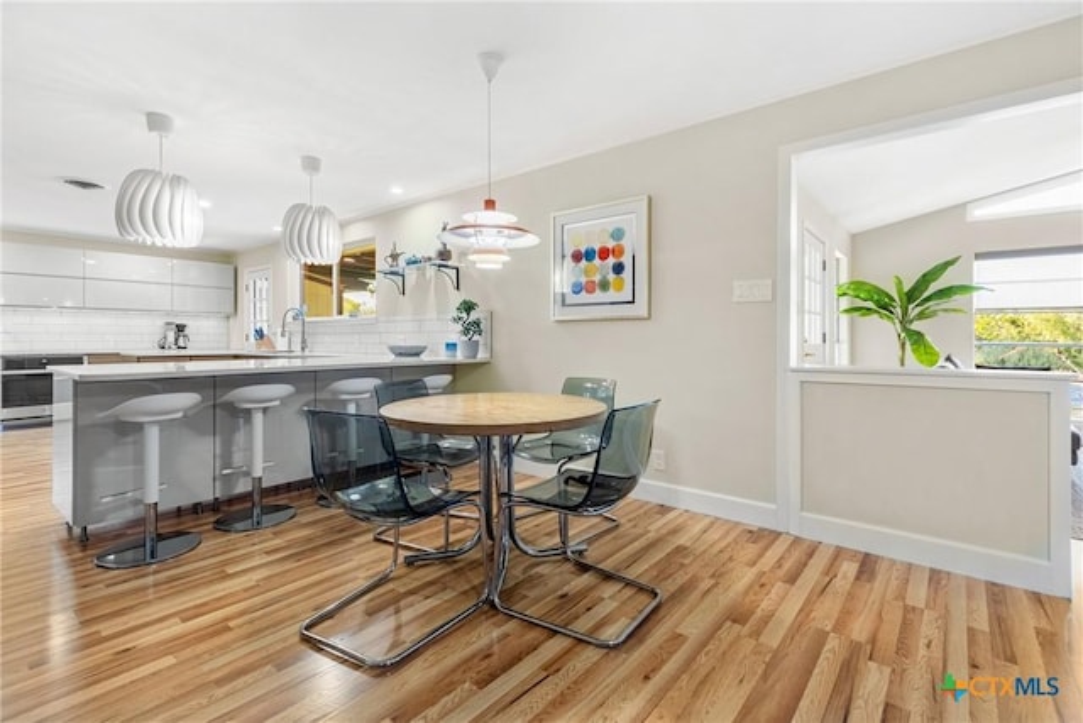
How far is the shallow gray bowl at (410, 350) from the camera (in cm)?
441.8
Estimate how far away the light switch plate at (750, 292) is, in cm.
288.5
